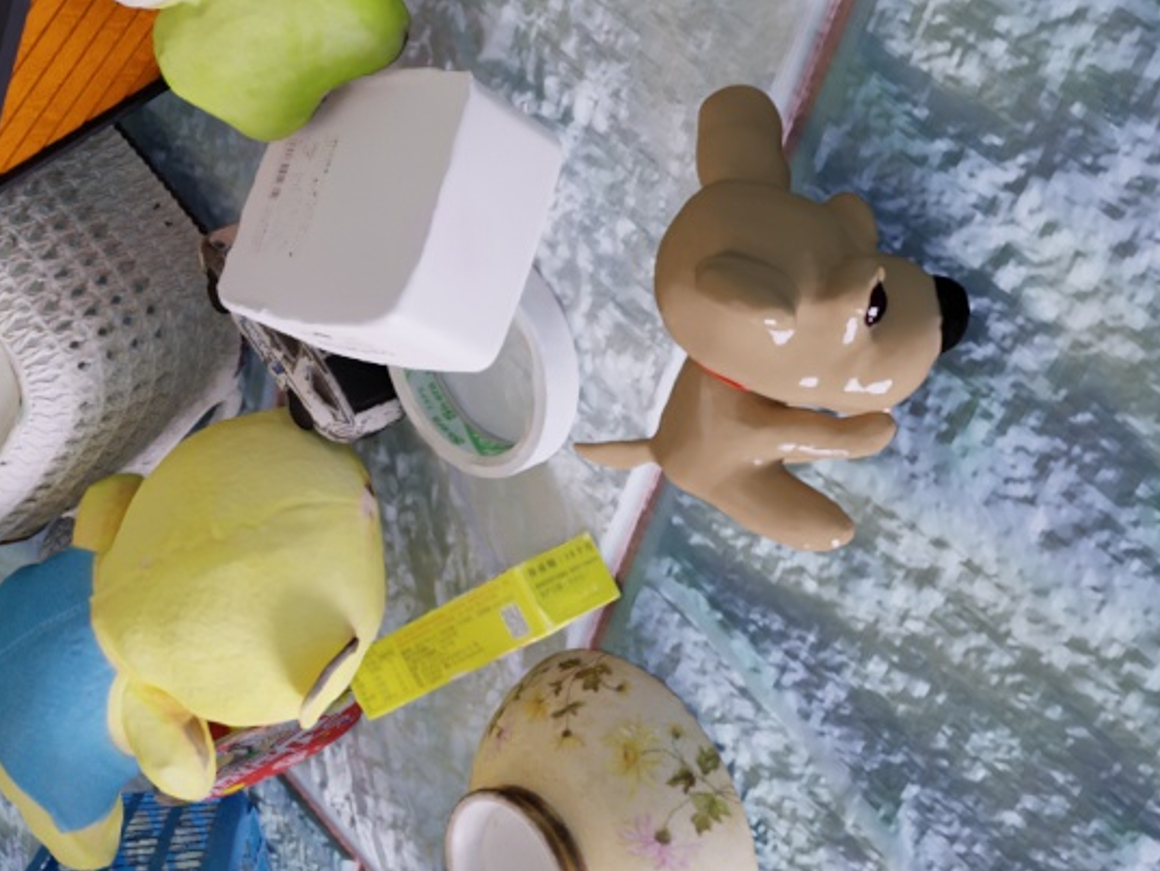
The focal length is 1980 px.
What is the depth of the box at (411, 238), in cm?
71.3
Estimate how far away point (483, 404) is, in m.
0.74
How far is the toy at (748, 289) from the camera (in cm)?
58.8
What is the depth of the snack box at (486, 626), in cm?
78.9
